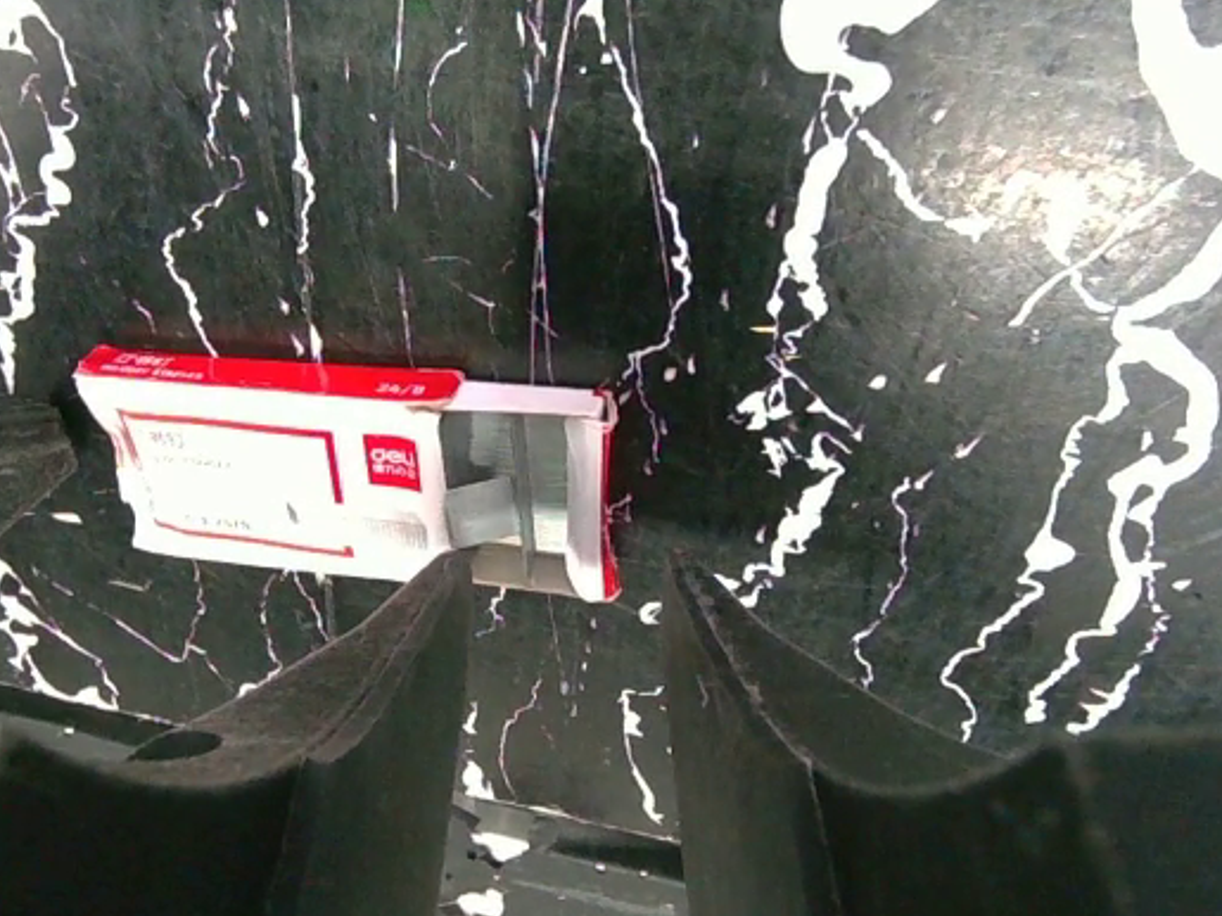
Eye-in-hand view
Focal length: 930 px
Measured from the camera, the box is sixteen centimetres away.
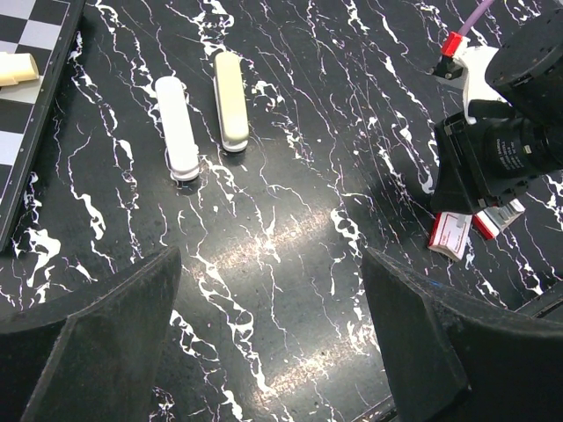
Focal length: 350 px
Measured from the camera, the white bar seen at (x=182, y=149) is thirty-five centimetres away.
